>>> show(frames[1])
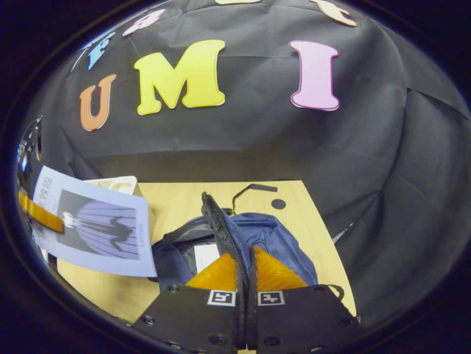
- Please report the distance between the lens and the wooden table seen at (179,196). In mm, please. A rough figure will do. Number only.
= 642
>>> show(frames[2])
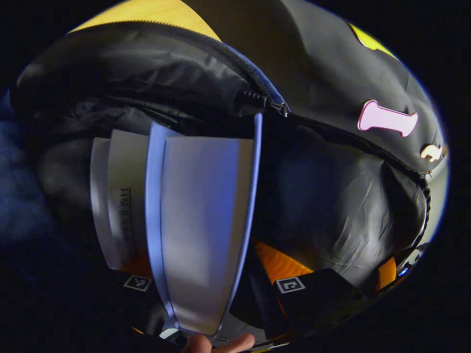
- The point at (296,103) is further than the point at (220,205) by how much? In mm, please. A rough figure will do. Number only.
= 256
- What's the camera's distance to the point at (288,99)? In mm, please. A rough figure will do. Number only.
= 302
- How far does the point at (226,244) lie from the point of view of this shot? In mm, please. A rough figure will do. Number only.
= 56
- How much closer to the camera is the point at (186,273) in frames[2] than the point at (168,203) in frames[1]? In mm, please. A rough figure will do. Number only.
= 551
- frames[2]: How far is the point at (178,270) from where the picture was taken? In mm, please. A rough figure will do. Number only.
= 58
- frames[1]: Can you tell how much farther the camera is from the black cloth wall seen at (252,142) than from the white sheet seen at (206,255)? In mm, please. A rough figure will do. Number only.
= 191
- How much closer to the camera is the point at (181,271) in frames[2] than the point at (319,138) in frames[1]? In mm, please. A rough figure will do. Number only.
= 455
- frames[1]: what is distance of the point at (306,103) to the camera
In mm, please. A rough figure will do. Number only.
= 432
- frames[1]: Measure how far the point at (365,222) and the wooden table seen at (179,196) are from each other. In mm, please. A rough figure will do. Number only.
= 942
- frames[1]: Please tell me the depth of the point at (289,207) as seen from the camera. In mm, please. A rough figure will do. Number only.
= 553
